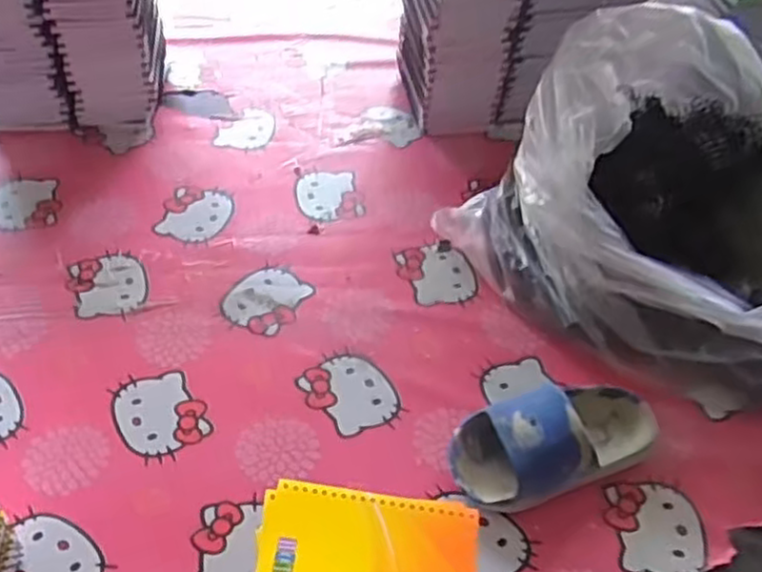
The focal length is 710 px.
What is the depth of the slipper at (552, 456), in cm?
56.0
